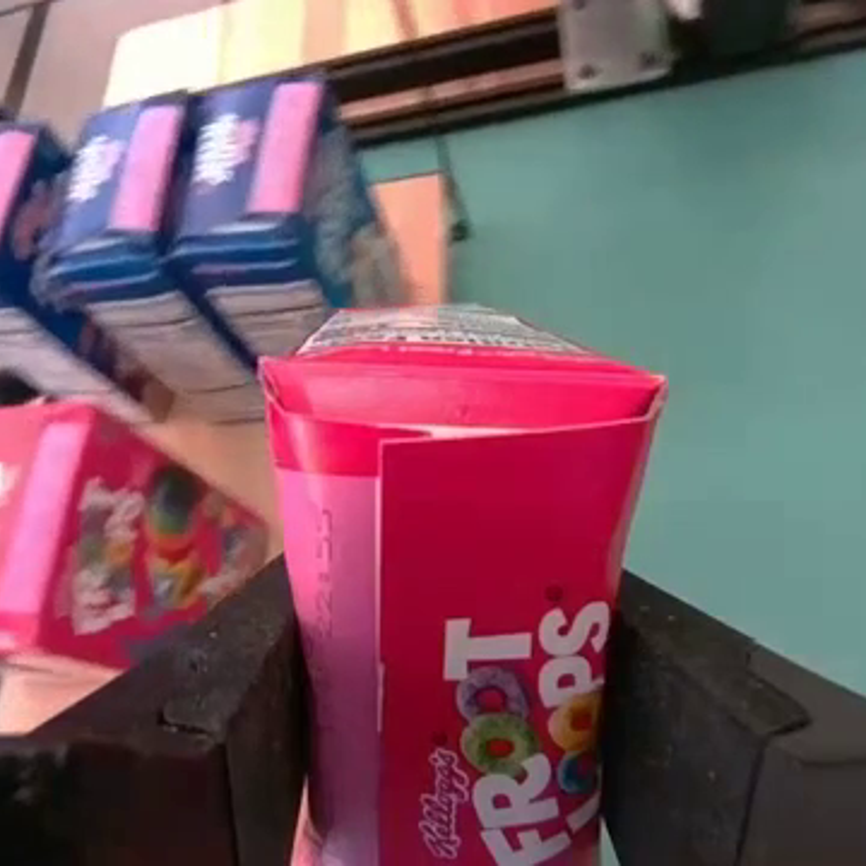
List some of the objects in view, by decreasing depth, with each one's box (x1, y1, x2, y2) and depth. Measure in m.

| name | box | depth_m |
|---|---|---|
| blue cereal box | [36, 94, 262, 421] | 0.246 |
| blue cereal box | [171, 77, 404, 356] | 0.230 |

